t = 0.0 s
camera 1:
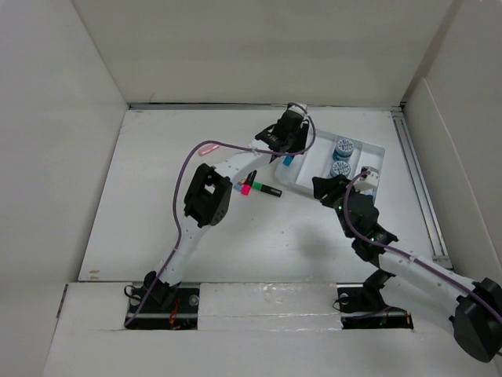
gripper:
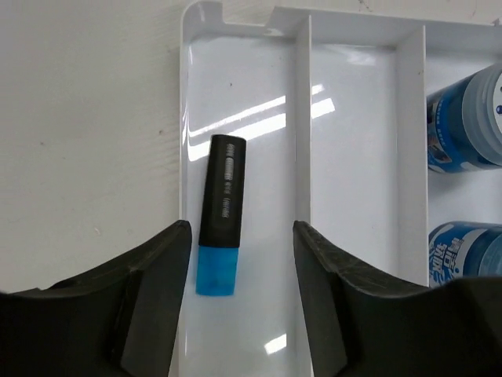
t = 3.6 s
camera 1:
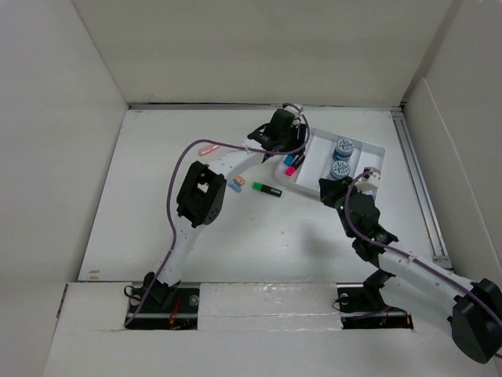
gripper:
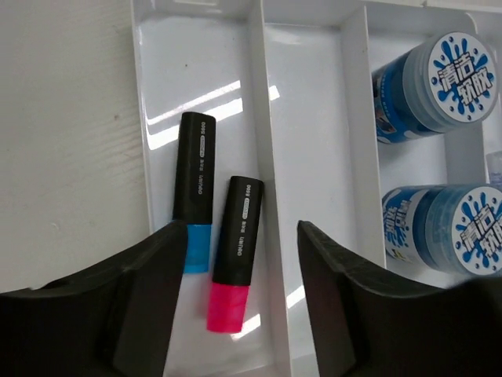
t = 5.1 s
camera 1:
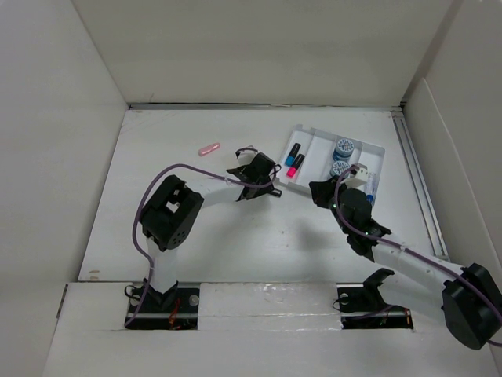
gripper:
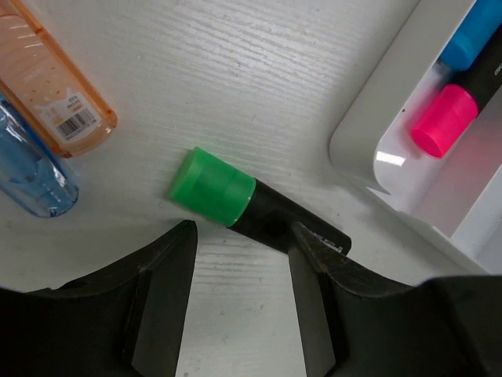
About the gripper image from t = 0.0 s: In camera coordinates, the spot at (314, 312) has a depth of 3.9 inches.
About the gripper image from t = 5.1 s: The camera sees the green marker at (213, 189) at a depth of 5.3 inches.
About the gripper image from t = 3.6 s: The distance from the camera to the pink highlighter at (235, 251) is 7.9 inches.
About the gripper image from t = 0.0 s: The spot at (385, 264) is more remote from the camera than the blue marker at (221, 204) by 1.2 inches.
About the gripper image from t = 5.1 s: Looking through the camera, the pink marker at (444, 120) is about 6.4 inches away.
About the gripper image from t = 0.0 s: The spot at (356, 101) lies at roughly 9.0 inches from the camera.
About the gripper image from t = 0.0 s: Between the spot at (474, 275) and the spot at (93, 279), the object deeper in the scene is the spot at (474, 275).
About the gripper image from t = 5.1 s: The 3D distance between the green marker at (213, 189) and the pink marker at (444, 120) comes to 5.1 inches.
